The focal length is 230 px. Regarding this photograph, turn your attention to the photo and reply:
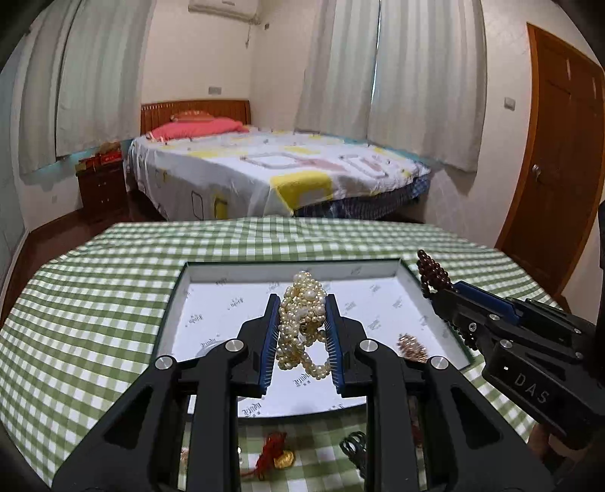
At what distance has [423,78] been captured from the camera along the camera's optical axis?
3.906 feet

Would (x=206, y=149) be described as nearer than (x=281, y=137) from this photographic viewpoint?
Yes

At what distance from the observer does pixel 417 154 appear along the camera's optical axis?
1.466 m

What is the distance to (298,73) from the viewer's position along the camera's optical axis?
1.946 m

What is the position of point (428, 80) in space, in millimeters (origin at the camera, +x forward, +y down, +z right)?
(1177, -1170, 893)

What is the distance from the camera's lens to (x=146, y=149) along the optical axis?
1285 mm

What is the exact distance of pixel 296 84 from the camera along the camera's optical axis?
6.619ft

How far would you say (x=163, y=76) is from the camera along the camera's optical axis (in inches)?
62.94

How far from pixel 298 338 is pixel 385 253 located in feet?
1.178

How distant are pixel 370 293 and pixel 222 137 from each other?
5.746ft

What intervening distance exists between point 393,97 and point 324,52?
2.679ft

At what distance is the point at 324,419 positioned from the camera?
170mm

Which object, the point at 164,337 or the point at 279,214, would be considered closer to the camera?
the point at 164,337

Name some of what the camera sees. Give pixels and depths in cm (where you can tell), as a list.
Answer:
- bed (272, 170): 64.6 cm
- white-lined tray (211, 272): 31.3 cm
- red tassel charm (273, 455)
- green checked tablecloth (95, 322)
- bunched pearl necklace (303, 322)

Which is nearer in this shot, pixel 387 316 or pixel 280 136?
pixel 387 316

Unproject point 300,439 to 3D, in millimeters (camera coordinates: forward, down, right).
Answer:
(151, 171, -2)

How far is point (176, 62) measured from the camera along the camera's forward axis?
161.2 cm

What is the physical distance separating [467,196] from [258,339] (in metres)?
1.842
